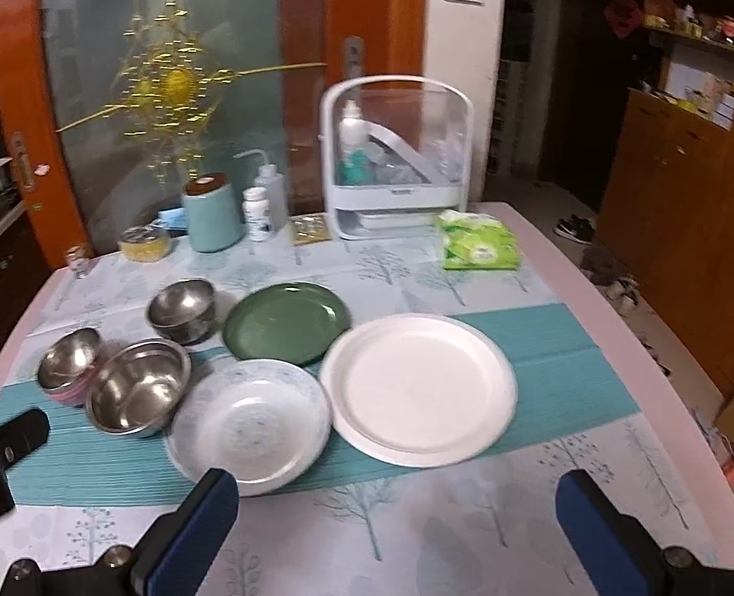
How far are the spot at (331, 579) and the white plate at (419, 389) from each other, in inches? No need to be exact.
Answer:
9 in.
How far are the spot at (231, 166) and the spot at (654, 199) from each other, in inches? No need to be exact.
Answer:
76 in.
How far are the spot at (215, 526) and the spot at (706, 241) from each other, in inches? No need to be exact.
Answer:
80 in.
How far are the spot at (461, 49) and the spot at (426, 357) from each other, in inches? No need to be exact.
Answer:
25 in.
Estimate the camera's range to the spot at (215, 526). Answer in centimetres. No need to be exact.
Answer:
9 cm.
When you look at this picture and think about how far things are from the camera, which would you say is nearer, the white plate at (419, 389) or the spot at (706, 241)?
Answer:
The white plate at (419, 389).
